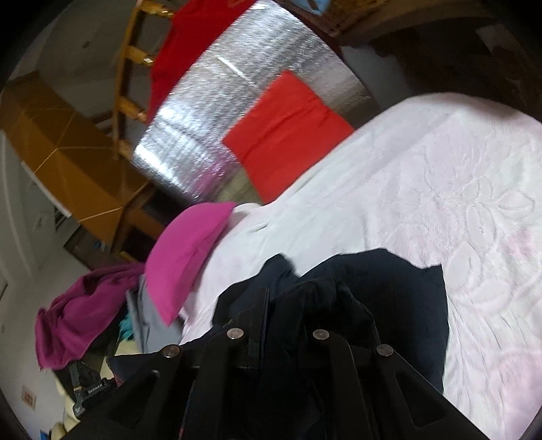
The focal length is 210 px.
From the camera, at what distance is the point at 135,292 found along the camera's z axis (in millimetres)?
720

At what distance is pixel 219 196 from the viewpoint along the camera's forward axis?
38.89 inches

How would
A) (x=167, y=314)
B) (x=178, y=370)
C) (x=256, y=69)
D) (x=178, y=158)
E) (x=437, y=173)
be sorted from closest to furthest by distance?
(x=178, y=370), (x=437, y=173), (x=167, y=314), (x=256, y=69), (x=178, y=158)

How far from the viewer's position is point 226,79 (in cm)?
62.3

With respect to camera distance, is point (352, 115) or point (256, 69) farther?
point (352, 115)

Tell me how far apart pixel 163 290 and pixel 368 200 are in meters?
0.56

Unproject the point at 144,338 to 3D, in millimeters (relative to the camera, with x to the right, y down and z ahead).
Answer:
(-501, 389, 622)

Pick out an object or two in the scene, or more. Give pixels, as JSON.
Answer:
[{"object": "bedspread", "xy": [457, 190]}, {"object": "magenta cloth", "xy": [81, 322]}]

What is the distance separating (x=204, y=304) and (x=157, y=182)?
0.71 metres

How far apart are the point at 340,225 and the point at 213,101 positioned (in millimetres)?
734

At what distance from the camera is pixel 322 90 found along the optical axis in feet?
2.12

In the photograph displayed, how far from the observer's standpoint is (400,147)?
31.4cm

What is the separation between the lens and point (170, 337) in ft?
1.98

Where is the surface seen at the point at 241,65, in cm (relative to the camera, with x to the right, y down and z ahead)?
(-12.5, -66.0, 58.4)

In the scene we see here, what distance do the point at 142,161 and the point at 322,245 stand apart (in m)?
0.97

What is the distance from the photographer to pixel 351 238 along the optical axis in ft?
0.96

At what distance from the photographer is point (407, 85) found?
57.0 cm

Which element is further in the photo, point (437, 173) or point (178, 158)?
point (178, 158)
